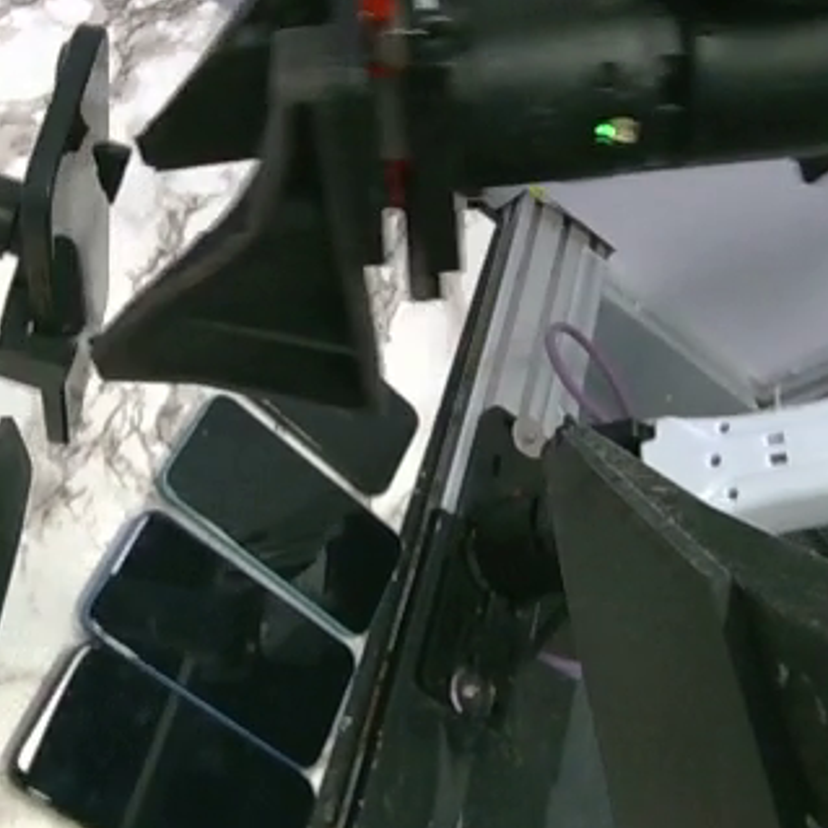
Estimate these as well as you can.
Reading the photo left to right like a line of English text, do you come to the black phone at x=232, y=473 after or before the photo's centre? Answer: Before.
For someone being photographed and looking back at this camera, is the black phone on their right or left? Answer: Right.
